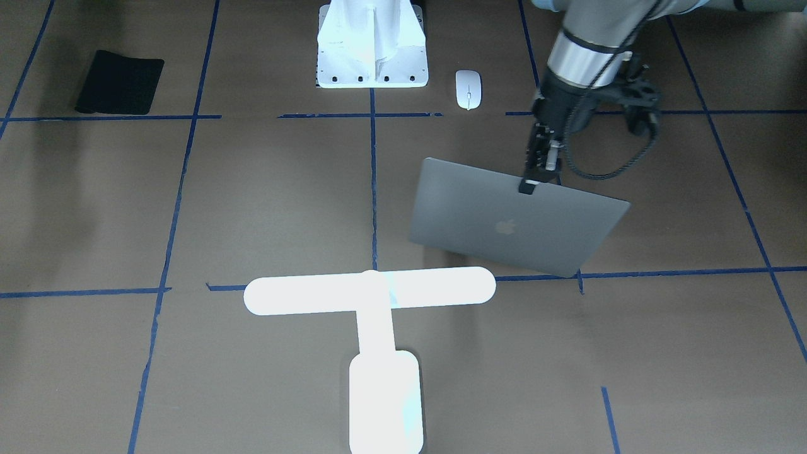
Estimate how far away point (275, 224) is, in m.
0.877
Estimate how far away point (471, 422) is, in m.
0.743
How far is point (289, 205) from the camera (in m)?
0.891
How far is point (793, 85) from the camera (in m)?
1.100
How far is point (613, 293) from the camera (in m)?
0.847
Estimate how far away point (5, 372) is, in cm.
74.6
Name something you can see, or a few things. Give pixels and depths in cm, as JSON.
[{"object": "black mouse pad", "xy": [115, 83], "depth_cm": 99.8}, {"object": "white desk lamp", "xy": [385, 412], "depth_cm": 42.5}]
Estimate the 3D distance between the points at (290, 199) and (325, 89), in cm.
29.3
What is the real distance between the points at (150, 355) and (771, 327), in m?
1.151
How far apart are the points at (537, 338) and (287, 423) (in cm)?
46.6
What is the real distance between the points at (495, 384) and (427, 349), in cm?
13.4
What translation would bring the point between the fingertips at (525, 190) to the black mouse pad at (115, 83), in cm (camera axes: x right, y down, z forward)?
-84.2, -27.7, 35.7
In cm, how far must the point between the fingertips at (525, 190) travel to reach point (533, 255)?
15.2
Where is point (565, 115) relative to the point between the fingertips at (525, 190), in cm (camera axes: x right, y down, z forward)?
0.9, -7.5, -13.4
